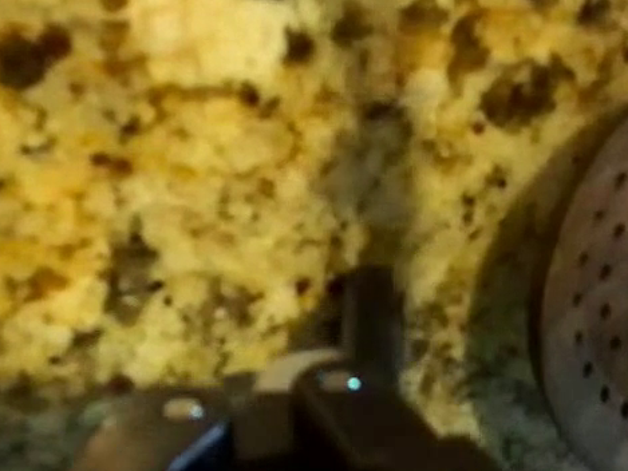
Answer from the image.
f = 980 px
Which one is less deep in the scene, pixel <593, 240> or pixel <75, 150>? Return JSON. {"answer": "pixel <75, 150>"}
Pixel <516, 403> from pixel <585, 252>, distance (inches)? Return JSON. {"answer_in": 1.4}
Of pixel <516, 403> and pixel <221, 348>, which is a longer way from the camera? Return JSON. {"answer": "pixel <516, 403>"}
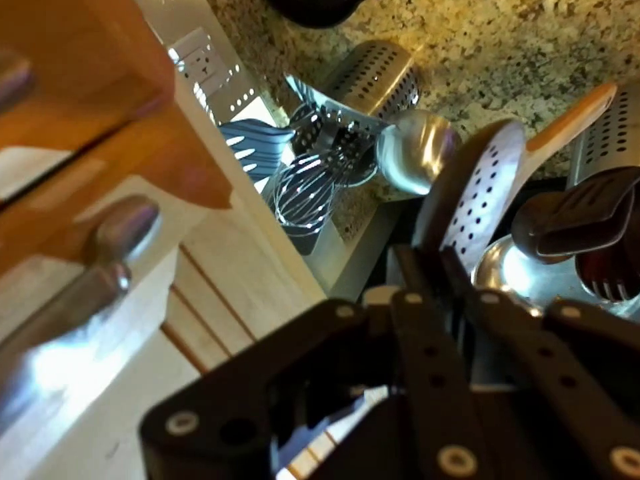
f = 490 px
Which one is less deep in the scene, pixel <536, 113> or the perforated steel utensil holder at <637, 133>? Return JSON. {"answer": "perforated steel utensil holder at <637, 133>"}
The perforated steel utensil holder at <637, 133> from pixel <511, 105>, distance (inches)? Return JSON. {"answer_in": 7.5}
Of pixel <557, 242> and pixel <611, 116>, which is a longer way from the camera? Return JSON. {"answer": "pixel <611, 116>"}
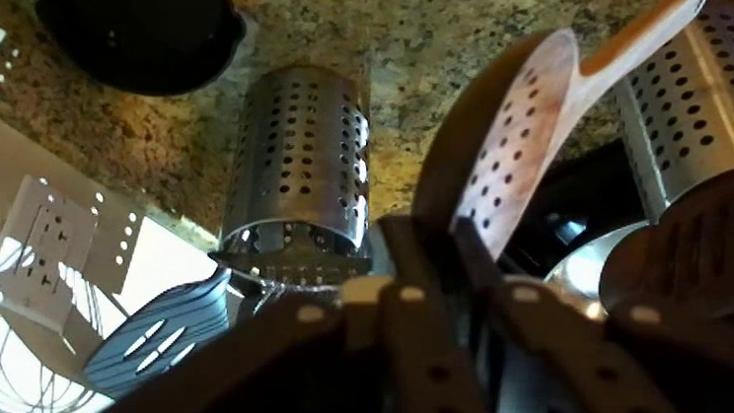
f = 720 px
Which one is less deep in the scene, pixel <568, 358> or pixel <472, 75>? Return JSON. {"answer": "pixel <568, 358>"}
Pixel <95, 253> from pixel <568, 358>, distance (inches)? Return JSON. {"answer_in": 21.8}
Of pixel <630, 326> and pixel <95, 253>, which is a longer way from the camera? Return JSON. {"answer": "pixel <95, 253>"}
